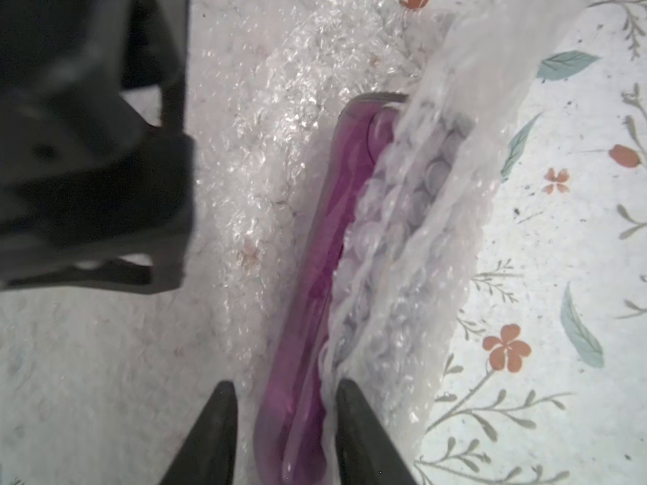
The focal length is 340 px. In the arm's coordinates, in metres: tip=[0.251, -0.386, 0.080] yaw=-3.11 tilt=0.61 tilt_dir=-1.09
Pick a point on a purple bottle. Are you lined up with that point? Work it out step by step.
Purple bottle: at (290, 456)
Going straight down, the gripper lands at: (305, 376)
Offset right in the picture ≈ -0.005 m
Offset up in the picture ≈ -0.023 m
Picture right, in the arm's axes = (cos(yaw), sin(yaw)) = (cos(-3.11), sin(-3.11)) = (-1.000, -0.032)
Picture up, in the arm's axes = (-sin(yaw), cos(yaw)) = (0.032, -1.000)
Move = offset right · picture right + offset up · picture up = -0.005 · (-1.000, -0.032) + (-0.023) · (0.032, -1.000) = (0.004, 0.023) m
New position = tip + move = (0.251, -0.386) + (0.004, 0.023) = (0.255, -0.363) m
Length of the move = √(0.004² + 0.023²) = 0.023 m
Lined up (within 0.02 m)? 0.023 ≥ 0.02, so no
